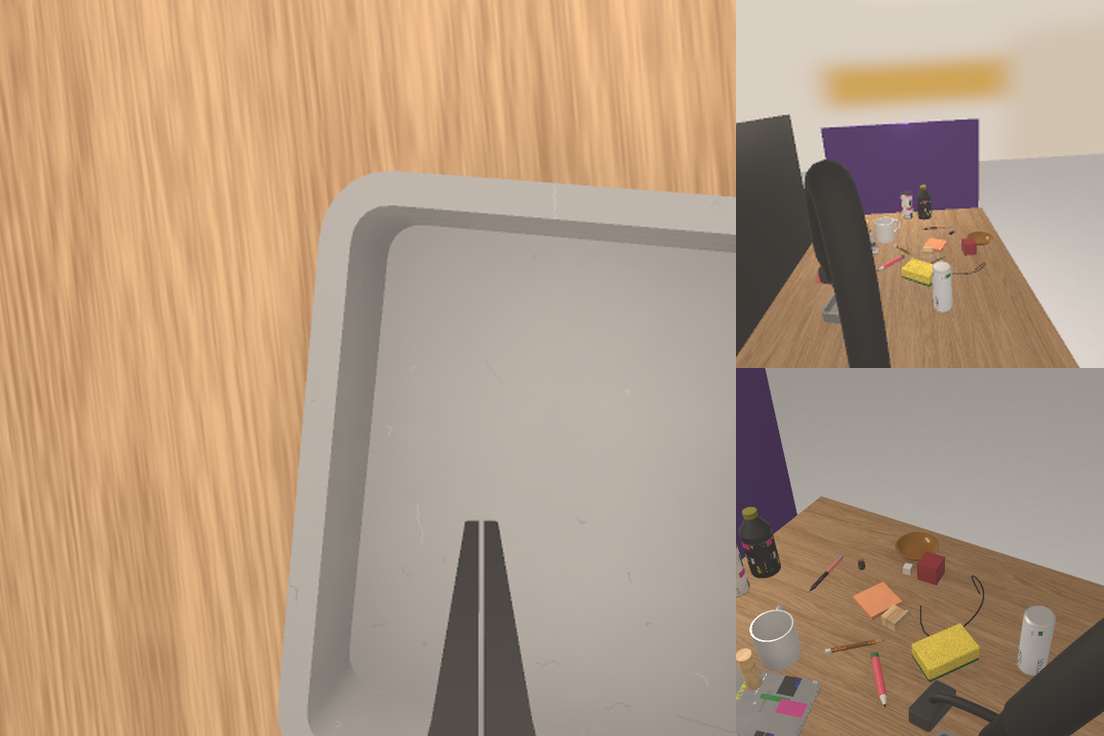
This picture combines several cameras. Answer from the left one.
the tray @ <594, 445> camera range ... 14.7 cm
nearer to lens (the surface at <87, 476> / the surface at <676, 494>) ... the surface at <676, 494>
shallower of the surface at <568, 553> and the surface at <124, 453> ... the surface at <568, 553>
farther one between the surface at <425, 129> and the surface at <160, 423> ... the surface at <160, 423>
